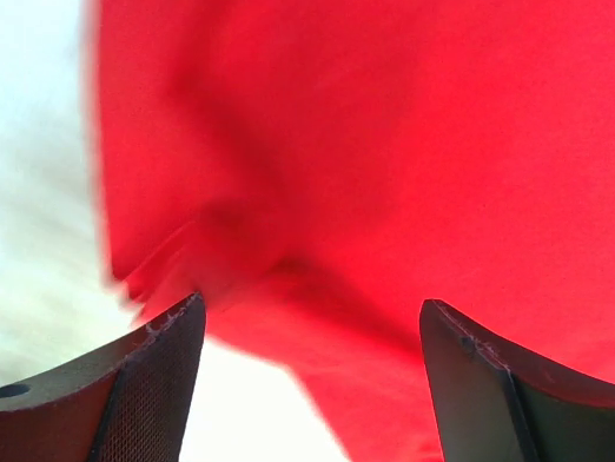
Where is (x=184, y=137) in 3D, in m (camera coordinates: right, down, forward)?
(-0.039, -0.030, 0.151)

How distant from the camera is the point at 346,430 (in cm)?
22.6

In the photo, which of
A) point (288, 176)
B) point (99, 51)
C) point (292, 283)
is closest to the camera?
point (99, 51)

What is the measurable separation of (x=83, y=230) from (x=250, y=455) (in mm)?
139

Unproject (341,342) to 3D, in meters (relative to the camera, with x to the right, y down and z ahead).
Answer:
(0.015, 0.048, 0.197)

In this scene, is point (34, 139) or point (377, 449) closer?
point (34, 139)

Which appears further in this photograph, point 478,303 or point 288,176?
point 478,303

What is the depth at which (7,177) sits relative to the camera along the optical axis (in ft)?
0.49

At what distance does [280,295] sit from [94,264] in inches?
2.71

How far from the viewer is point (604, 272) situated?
0.20m

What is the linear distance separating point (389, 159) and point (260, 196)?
4.6 cm

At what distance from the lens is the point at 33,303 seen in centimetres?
17.3

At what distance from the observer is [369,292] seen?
0.614 ft

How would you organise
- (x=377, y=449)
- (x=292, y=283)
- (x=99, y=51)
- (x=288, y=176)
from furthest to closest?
(x=377, y=449) > (x=292, y=283) > (x=288, y=176) > (x=99, y=51)

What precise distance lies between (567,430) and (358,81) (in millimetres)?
116

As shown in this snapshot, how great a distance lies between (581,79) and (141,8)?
0.463 ft

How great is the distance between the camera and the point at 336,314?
19.0 cm

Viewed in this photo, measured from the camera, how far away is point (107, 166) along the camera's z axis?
15.2cm

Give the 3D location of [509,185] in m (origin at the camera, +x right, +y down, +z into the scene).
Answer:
(0.076, -0.017, 0.170)

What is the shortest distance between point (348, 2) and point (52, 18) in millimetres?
83

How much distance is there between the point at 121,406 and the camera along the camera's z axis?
0.289 ft

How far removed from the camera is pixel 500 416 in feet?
0.28

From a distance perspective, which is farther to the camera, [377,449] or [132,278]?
[377,449]
